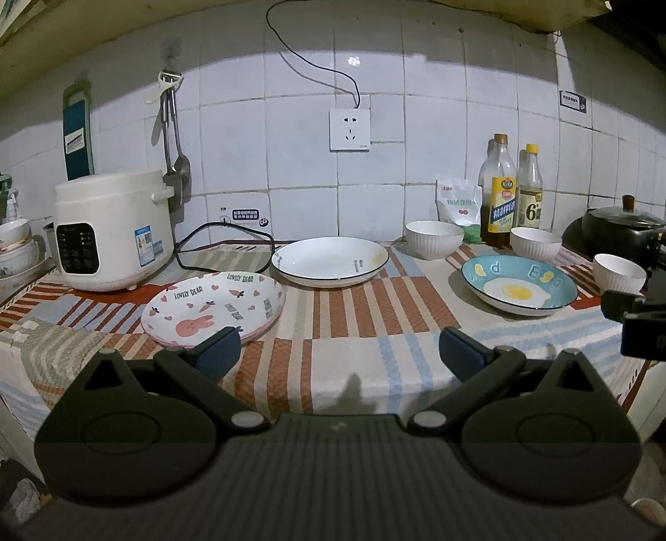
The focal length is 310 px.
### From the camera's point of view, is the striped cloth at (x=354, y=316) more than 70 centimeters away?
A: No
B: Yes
A

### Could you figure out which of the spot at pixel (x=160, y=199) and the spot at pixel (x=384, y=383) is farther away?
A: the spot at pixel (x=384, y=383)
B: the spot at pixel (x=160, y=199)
B

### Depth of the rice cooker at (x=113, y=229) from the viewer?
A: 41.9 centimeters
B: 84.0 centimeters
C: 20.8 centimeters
A

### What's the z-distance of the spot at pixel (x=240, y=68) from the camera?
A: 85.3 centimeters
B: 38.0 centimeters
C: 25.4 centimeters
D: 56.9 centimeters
D

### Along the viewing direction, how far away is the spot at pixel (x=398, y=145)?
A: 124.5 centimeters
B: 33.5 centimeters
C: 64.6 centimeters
C

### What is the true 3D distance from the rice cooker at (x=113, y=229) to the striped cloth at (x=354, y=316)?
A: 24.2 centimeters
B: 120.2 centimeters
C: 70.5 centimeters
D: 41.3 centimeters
D

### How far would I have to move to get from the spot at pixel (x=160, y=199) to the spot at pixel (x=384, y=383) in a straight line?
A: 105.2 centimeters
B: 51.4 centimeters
B

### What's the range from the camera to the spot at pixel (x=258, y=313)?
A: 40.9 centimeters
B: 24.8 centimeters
A

